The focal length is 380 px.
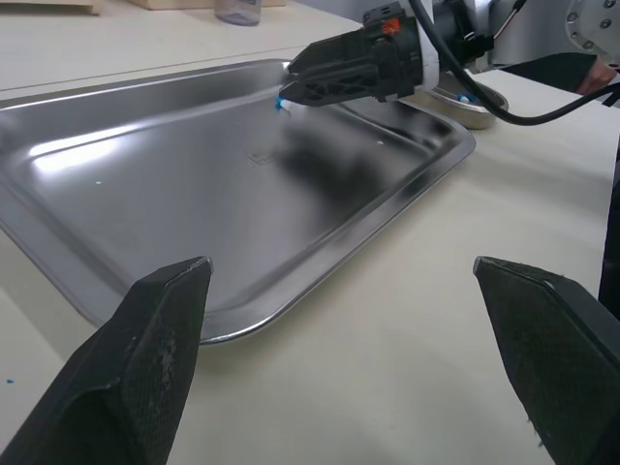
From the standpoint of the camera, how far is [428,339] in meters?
0.166

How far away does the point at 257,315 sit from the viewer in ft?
0.423

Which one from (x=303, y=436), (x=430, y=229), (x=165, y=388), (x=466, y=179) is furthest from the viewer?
(x=466, y=179)

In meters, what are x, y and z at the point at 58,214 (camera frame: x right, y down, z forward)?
(-0.124, -0.010, 0.184)

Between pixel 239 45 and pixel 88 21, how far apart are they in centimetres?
18.1

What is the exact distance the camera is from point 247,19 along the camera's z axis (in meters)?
0.557

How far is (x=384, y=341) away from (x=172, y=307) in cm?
10.9

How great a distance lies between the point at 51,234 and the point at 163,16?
50.4cm

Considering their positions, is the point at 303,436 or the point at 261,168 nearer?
the point at 303,436

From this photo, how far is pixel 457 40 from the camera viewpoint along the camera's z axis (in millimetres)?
259

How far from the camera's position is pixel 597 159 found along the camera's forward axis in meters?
0.386

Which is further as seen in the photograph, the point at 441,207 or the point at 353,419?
the point at 441,207

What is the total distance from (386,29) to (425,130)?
4.06 inches

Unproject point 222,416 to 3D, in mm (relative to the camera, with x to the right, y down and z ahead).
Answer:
(-30, 60, 125)

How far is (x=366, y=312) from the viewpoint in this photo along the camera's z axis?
0.563 feet

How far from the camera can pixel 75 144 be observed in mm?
235

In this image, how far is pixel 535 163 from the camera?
34.7cm

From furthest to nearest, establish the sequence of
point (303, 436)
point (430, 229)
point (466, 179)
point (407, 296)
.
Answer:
point (466, 179)
point (430, 229)
point (407, 296)
point (303, 436)

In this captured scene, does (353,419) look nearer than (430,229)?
Yes

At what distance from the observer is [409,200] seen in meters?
0.207

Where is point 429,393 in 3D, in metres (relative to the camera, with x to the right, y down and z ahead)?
(0.045, 0.061, 0.146)

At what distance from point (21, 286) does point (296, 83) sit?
0.716ft

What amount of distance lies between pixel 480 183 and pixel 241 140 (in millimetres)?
184
